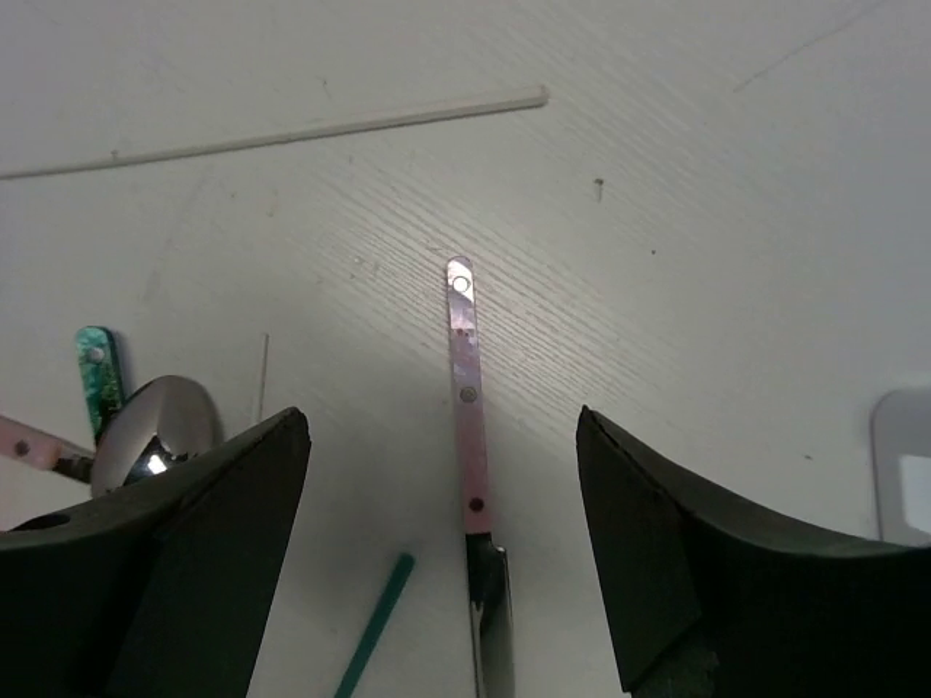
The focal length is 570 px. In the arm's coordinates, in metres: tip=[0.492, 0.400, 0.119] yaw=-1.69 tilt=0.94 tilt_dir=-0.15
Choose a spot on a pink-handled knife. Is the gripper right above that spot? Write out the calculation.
Pink-handled knife: at (469, 422)
Spot straight below the gripper: (442, 407)
Gap right in the picture ≈ 0.012 m
Gap up in the picture ≈ -0.006 m
Picture right, in the arm's axes = (cos(yaw), sin(yaw)) = (cos(-1.69), sin(-1.69)) = (-0.119, -0.993)
Picture up, in the arm's axes = (-sin(yaw), cos(yaw)) = (0.993, -0.119)
Move = gap right × picture right + gap up × picture up = 0.012 × (-0.119, -0.993) + (-0.006) × (0.993, -0.119) = (-0.007, -0.011) m
Goal = tip + move = (0.492, 0.400) + (-0.007, -0.011) = (0.485, 0.389) m
Distance to move = √((-0.007)² + (-0.011)²) = 0.013 m
Lined up (within 0.02 m)? 0.013 < 0.02, so yes
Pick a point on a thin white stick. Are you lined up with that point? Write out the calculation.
Thin white stick: at (278, 138)
Spot straight below the gripper: (442, 407)
Gap right in the picture ≈ -0.069 m
Gap up in the picture ≈ 0.111 m
Picture right, in the arm's axes = (cos(yaw), sin(yaw)) = (cos(-1.69), sin(-1.69)) = (-0.119, -0.993)
Picture up, in the arm's axes = (-sin(yaw), cos(yaw)) = (0.993, -0.119)
Move = gap right × picture right + gap up × picture up = -0.069 × (-0.119, -0.993) + 0.111 × (0.993, -0.119) = (0.118, 0.055) m
Goal = tip + move = (0.492, 0.400) + (0.118, 0.055) = (0.610, 0.455) m
Distance to move = √(0.118² + 0.055²) = 0.130 m
Lined up (within 0.02 m)? 0.130 ≥ 0.02, so no
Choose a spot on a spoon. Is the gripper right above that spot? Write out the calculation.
Spoon: at (162, 438)
Spot straight below the gripper: (442, 407)
Gap right in the picture ≈ -0.107 m
Gap up in the picture ≈ -0.012 m
Picture right, in the arm's axes = (cos(yaw), sin(yaw)) = (cos(-1.69), sin(-1.69)) = (-0.119, -0.993)
Picture up, in the arm's axes = (-sin(yaw), cos(yaw)) = (0.993, -0.119)
Move = gap right × picture right + gap up × picture up = -0.107 × (-0.119, -0.993) + (-0.012) × (0.993, -0.119) = (0.001, 0.108) m
Goal = tip + move = (0.492, 0.400) + (0.001, 0.108) = (0.493, 0.508) m
Distance to move = √(0.001² + 0.108²) = 0.108 m
Lined up (within 0.02 m)? 0.108 ≥ 0.02, so no
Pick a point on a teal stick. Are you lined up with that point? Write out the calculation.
Teal stick: at (373, 627)
Spot straight below the gripper: (442, 407)
Gap right in the picture ≈ -0.028 m
Gap up in the picture ≈ -0.093 m
Picture right, in the arm's axes = (cos(yaw), sin(yaw)) = (cos(-1.69), sin(-1.69)) = (-0.119, -0.993)
Picture up, in the arm's axes = (-sin(yaw), cos(yaw)) = (0.993, -0.119)
Move = gap right × picture right + gap up × picture up = -0.028 × (-0.119, -0.993) + (-0.093) × (0.993, -0.119) = (-0.089, 0.039) m
Goal = tip + move = (0.492, 0.400) + (-0.089, 0.039) = (0.403, 0.439) m
Distance to move = √((-0.089)² + 0.039²) = 0.097 m
Lined up (within 0.02 m)? 0.097 ≥ 0.02, so no
